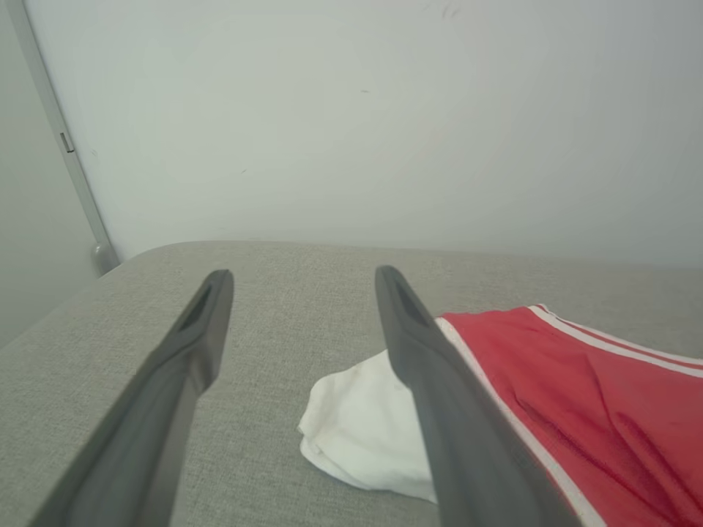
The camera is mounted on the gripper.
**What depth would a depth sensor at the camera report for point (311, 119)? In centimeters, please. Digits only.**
53.5

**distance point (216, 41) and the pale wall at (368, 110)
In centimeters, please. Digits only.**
24.7

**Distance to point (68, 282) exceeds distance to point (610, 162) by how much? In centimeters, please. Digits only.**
13.5

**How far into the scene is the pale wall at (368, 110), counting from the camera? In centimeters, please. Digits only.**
51.7

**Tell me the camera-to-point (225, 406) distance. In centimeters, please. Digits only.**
22.4

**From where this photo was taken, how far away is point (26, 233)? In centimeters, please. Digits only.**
54.8

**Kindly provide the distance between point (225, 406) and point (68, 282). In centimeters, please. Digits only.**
62.5

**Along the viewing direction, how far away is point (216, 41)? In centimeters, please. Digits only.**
49.7

